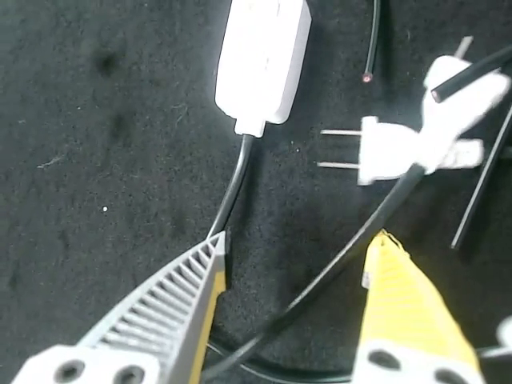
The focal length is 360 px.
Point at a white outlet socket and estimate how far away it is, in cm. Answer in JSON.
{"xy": [263, 56], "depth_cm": 14.0}
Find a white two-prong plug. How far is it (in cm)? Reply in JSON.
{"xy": [393, 151], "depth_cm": 12.9}
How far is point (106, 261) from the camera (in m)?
0.172
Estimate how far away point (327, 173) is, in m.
0.145
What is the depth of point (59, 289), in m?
0.178
